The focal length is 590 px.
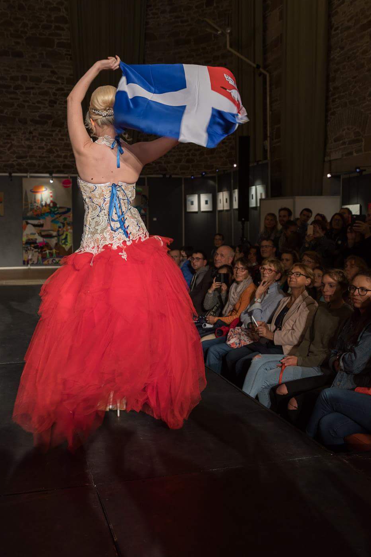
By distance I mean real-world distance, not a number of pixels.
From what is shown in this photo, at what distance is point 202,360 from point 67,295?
25.4 inches

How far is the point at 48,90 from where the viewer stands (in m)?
14.1

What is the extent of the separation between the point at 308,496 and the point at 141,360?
81 cm

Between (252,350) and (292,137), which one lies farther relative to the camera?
(292,137)

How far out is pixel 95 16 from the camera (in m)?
13.8

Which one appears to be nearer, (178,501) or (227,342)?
(178,501)

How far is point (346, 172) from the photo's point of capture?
923 centimetres

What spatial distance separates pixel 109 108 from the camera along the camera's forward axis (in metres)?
2.44

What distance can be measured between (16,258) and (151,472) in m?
11.9

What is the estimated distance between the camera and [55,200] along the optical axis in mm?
13440

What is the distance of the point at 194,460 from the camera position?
87.7 inches

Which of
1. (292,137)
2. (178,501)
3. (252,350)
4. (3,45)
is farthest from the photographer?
(3,45)

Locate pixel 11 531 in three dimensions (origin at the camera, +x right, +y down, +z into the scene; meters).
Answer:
(-0.52, 0.75, 1.73)

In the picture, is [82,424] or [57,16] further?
[57,16]

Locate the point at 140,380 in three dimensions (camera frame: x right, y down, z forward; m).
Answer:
(-0.18, 0.41, 2.34)

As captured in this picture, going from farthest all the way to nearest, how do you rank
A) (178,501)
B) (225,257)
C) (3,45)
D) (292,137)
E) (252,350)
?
(3,45) → (292,137) → (225,257) → (252,350) → (178,501)

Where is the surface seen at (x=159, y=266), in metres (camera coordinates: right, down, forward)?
(-0.11, -0.05, 2.49)

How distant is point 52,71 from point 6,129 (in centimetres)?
181

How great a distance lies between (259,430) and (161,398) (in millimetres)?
469

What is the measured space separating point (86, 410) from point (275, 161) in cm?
980

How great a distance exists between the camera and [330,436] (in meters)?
2.87

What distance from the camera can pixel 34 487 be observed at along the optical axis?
2.01 m

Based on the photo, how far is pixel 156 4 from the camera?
14.2 meters
